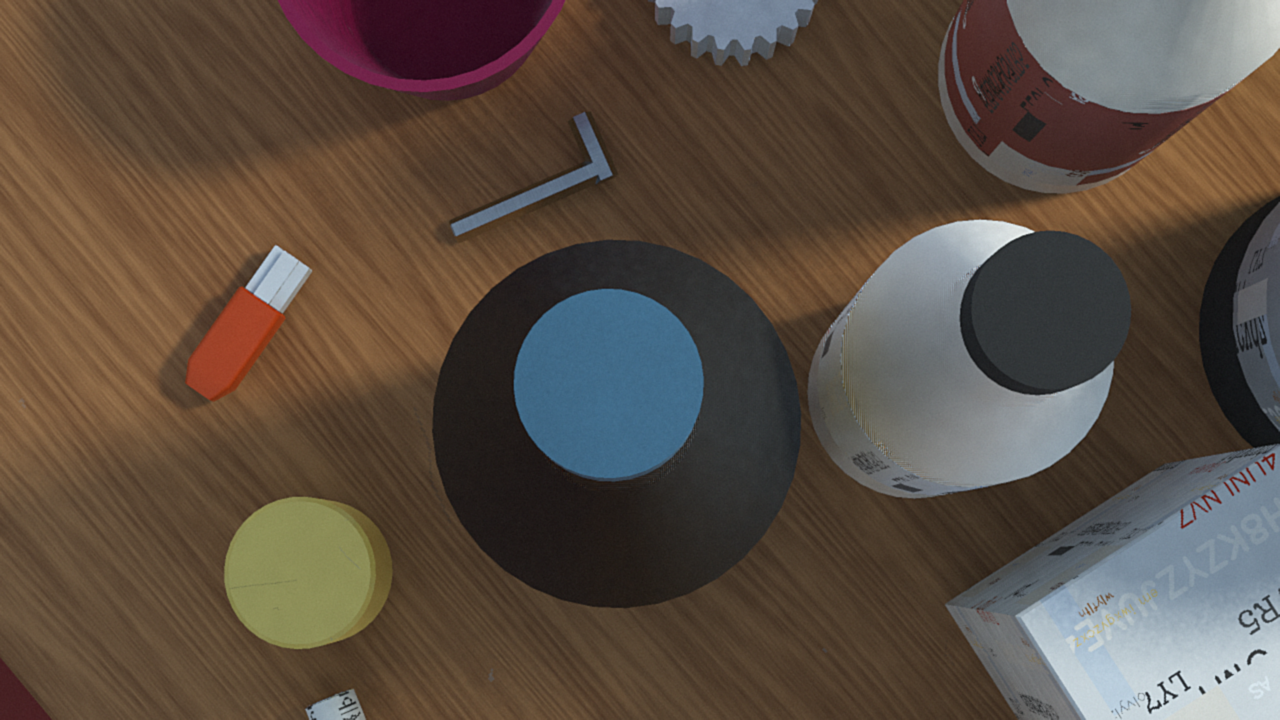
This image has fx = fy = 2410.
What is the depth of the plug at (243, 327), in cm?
67.2
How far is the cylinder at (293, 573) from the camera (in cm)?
67.8
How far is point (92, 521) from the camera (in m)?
0.68
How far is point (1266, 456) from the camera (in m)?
0.55
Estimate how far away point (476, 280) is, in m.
0.68
